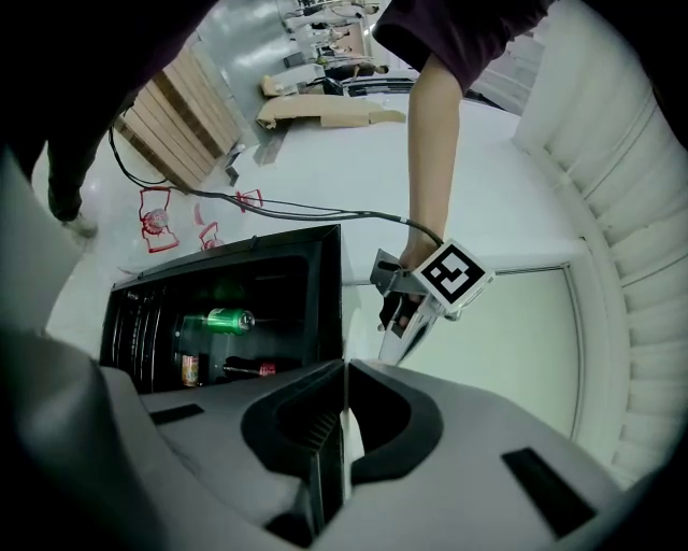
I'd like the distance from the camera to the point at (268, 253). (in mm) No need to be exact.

I'd estimate 185 mm.

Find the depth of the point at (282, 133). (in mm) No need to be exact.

Somewhere near 1383 mm.

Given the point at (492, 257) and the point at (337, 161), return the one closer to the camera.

The closer one is the point at (492, 257).

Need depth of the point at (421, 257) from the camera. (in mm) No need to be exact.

The camera is 211 mm from the point at (421, 257).

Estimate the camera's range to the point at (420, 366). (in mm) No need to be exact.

Roughly 694 mm.

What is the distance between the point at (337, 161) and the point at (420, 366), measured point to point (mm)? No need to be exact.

Just about 1397 mm.

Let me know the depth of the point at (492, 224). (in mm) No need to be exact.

Maybe 685 mm.

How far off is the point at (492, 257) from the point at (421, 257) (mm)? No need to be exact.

Close to 733 mm.

